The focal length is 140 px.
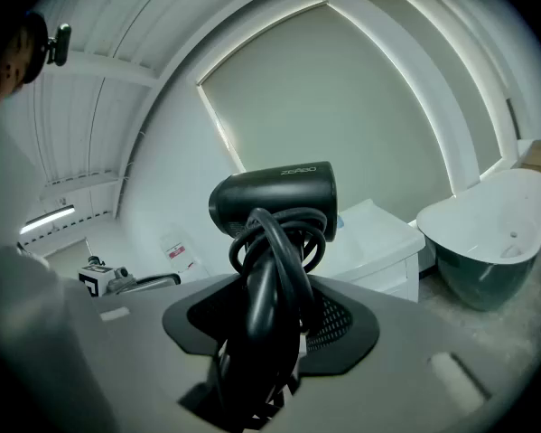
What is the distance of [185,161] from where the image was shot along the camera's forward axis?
1115 millimetres

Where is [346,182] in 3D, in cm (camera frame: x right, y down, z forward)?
(53.9, -24.1, 87.5)

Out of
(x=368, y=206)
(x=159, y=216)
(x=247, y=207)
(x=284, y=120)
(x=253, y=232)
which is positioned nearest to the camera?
(x=253, y=232)

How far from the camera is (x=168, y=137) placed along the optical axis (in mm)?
1119

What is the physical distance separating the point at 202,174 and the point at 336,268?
1187 millimetres

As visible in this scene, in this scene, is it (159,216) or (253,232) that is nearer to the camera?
(253,232)

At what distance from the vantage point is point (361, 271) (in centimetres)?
43.3

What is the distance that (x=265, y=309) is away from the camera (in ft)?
0.282

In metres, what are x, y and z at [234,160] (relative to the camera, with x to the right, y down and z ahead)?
(-0.302, -0.464, 1.061)

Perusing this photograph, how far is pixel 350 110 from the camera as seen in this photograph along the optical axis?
70.8 cm

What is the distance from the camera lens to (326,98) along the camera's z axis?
730mm

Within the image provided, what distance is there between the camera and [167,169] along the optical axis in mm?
1224

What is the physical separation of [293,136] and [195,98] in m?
1.021

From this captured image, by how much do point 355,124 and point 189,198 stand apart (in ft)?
5.035

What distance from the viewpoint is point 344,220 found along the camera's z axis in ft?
2.574

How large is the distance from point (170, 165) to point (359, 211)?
1732mm

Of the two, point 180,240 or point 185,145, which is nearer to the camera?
point 185,145

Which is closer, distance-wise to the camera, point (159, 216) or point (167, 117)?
point (167, 117)

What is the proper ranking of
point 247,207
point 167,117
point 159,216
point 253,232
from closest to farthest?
1. point 253,232
2. point 247,207
3. point 167,117
4. point 159,216

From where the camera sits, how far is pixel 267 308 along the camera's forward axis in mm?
86

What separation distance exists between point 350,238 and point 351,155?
584 millimetres

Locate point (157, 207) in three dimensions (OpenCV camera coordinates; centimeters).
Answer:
(-143.6, -10.2, 145.1)

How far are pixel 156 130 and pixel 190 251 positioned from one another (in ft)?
4.855
